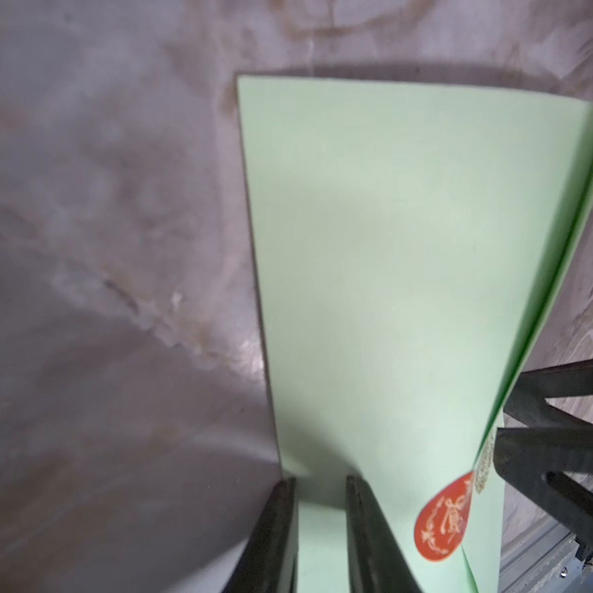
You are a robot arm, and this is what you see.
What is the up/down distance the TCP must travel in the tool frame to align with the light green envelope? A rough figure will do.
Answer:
up by 75 mm
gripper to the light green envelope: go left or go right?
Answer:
right
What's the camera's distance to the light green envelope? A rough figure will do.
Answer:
~80 mm
